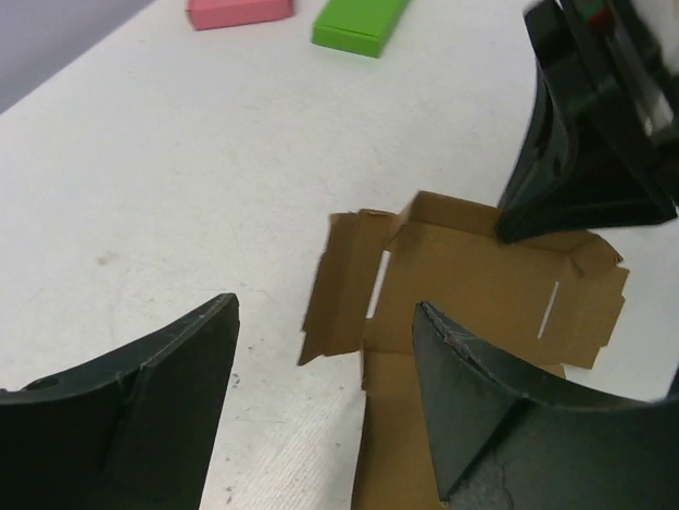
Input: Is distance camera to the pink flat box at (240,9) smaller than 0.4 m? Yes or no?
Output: No
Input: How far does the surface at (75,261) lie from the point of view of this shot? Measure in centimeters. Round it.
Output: Roughly 39 cm
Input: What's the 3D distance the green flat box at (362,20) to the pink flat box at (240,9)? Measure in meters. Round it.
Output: Roughly 0.15 m
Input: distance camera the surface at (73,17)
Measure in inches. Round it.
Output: Roughly 21 in
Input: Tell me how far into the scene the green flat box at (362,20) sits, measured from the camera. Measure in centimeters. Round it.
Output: Roughly 49 cm
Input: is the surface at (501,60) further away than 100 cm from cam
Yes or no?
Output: No
